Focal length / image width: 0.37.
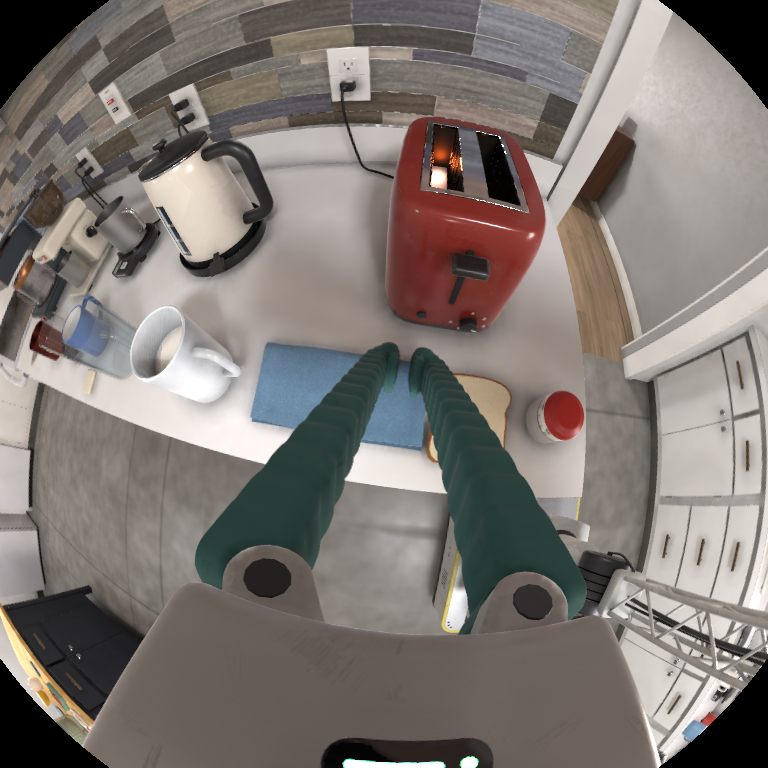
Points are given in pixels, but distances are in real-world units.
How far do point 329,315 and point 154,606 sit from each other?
203.6 centimetres

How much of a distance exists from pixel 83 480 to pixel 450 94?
2.681m

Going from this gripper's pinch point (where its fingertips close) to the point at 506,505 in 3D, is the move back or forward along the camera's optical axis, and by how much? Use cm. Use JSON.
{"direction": "back", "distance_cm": 22.3}

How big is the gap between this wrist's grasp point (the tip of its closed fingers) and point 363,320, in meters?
0.119

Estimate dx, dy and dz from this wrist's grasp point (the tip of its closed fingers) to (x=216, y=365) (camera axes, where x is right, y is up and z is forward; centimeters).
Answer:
(-23.2, 0.6, 1.3)

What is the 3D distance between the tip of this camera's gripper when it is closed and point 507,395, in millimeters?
147

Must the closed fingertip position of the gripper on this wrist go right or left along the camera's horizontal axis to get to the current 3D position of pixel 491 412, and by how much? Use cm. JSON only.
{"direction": "right", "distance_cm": 11.3}

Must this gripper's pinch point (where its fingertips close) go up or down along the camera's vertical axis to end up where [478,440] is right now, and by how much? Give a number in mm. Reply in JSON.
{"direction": "down", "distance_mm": 42}

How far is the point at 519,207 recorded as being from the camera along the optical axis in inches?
8.16

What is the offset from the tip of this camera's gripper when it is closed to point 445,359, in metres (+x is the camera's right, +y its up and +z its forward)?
(0.060, 0.016, 0.068)

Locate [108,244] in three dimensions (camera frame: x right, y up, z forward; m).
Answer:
(-0.745, 0.377, 0.441)

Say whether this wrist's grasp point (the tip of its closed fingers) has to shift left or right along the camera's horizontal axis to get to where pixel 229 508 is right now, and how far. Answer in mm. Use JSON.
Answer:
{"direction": "left", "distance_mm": 61}

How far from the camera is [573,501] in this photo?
35.08 inches

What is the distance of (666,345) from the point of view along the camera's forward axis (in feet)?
3.193

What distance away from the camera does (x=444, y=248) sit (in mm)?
232

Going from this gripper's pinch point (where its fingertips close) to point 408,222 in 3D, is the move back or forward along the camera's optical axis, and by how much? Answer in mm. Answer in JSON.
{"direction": "back", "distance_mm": 82}

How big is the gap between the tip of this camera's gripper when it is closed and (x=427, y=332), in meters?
0.102

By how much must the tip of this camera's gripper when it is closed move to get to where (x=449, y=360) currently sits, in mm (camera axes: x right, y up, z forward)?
(65, 14, 67)

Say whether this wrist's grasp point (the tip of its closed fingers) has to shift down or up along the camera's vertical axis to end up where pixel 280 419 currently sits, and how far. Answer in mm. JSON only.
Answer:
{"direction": "down", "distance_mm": 61}

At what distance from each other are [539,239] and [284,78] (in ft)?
1.835
